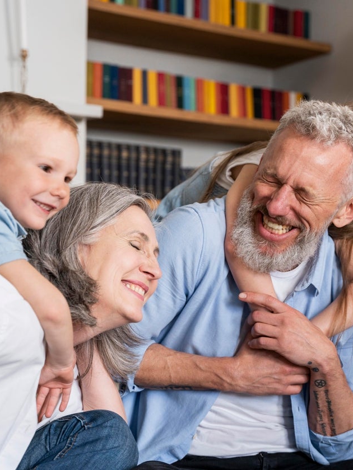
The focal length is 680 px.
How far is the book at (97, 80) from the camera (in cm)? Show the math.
Opposite edges: (97, 62), (97, 98)
Physical size ≈ 19.5 cm
Size in the image = 98 - 62 = 36 px
Depth = focal length * physical size / size in the image = 680 * 19.5 / 36 = 368.3 cm
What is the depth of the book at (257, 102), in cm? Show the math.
Opposite edges: (257, 87), (257, 118)
Physical size ≈ 19.0 cm
Size in the image = 118 - 87 = 31 px
Depth = focal length * physical size / size in the image = 680 * 19.0 / 31 = 416.8 cm
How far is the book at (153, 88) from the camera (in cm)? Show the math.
Opposite edges: (152, 70), (152, 106)
Physical size ≈ 20.6 cm
Size in the image = 106 - 70 = 36 px
Depth = focal length * physical size / size in the image = 680 * 20.6 / 36 = 389.1 cm
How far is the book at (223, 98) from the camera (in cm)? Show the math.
Opposite edges: (222, 82), (222, 114)
Physical size ≈ 19.1 cm
Size in the image = 114 - 82 = 32 px
Depth = focal length * physical size / size in the image = 680 * 19.1 / 32 = 405.9 cm
